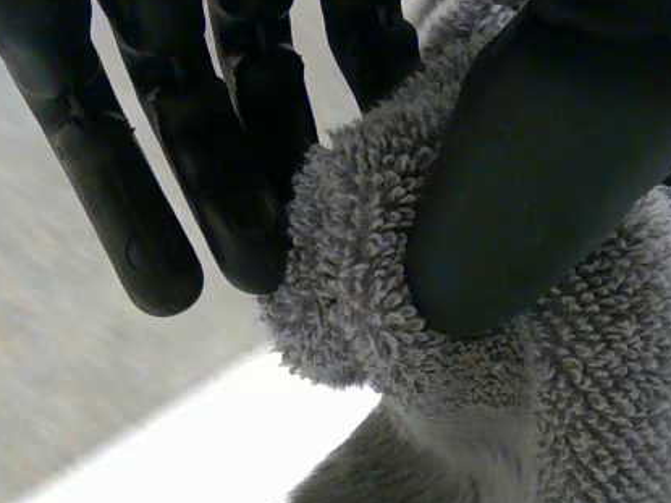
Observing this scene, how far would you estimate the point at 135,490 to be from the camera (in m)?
0.522

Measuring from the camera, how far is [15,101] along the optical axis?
628mm

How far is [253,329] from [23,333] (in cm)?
23.4

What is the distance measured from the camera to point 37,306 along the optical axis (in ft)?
2.105

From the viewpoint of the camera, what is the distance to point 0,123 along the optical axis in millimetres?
625

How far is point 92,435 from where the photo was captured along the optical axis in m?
0.661

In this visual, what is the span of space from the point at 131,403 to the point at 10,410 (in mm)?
118

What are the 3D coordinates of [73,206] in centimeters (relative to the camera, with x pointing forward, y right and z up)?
(64.7, -26.4, 4.5)

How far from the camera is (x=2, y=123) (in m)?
0.625

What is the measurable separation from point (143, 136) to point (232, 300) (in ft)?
0.636

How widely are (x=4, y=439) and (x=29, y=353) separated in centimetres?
9.2

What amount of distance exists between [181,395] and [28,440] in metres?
0.160

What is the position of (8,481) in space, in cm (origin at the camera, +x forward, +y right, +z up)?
(64.0, -33.7, -23.7)

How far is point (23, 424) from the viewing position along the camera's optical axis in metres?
0.642

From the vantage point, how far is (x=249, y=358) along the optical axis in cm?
70.2

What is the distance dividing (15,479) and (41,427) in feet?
0.195

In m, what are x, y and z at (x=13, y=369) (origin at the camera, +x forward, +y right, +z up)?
(0.637, -0.326, -0.120)

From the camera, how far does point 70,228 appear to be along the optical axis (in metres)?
0.647
